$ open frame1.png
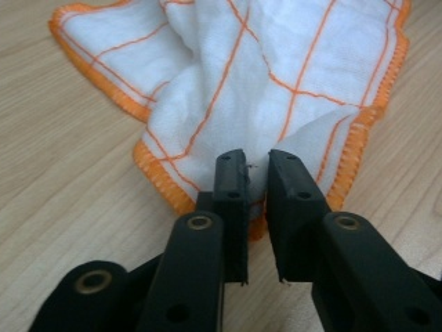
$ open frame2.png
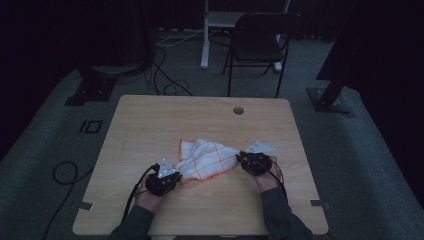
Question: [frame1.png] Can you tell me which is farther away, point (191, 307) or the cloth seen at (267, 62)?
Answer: cloth seen at (267, 62)

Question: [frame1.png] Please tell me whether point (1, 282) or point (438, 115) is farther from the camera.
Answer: point (438, 115)

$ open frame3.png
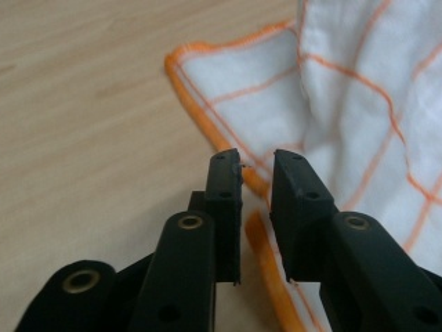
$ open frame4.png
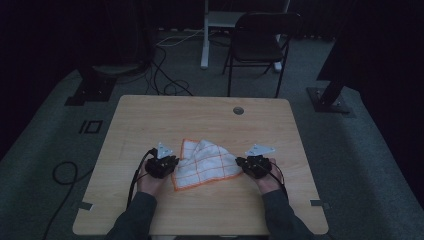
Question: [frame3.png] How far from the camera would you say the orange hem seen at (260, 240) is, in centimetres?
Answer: 11.7

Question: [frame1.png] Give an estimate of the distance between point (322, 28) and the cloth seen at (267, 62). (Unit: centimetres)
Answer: 4.4

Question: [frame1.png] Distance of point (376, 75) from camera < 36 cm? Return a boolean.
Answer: true

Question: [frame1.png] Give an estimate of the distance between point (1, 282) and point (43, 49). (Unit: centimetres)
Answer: 13.5

